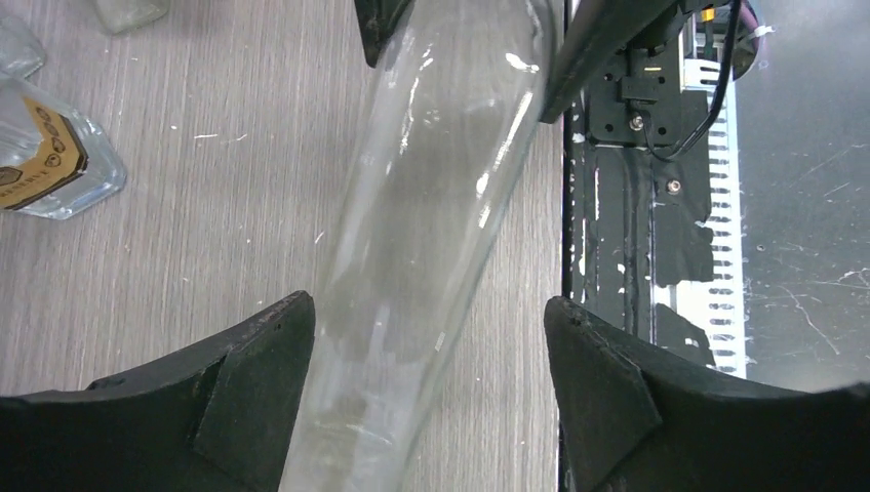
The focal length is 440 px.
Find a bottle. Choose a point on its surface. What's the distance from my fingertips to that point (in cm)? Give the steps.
Where the fingertips would meet: at (427, 301), depth ≈ 14.9 cm
Bottle: at (62, 169), depth ≈ 26.4 cm
Forward = object depth - fingertip depth = 26.4 - 14.9 = 11.5 cm
Right of the fingertips ≈ -22.2 cm
Down from the fingertips ≈ -6.6 cm
Distance = √(forward² + right² + down²) = √(11.5² + (-22.2)² + (-6.6)²) = 25.9 cm
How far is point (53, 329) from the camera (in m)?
0.30
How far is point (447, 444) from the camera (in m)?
0.30
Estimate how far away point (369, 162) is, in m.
0.15
